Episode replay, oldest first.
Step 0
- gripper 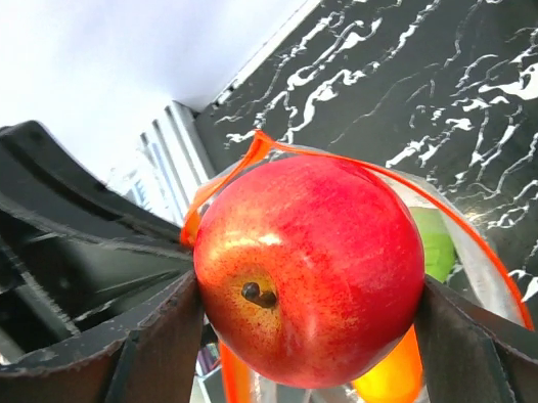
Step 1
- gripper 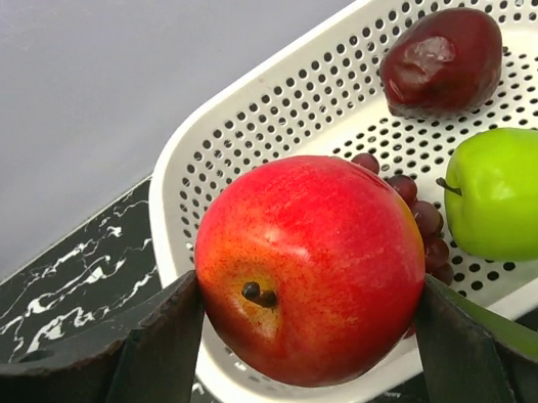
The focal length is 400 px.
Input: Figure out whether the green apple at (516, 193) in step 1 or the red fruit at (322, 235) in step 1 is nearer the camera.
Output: the red fruit
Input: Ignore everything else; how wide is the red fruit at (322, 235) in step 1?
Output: 3 in
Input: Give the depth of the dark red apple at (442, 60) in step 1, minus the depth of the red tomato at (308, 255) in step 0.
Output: 6 in
